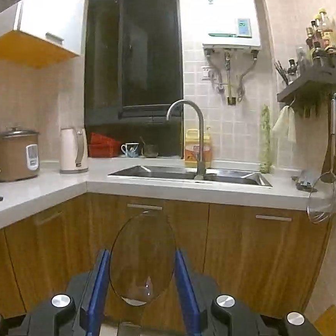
In terms of distance to the camera, which is greater: the spot at (146, 31) or the spot at (312, 163)? the spot at (146, 31)
Measure the spot at (146, 31) to the spot at (28, 72), straight line. 0.82 m
Tell me the distance between the camera and the spot at (94, 3). 1.50 m
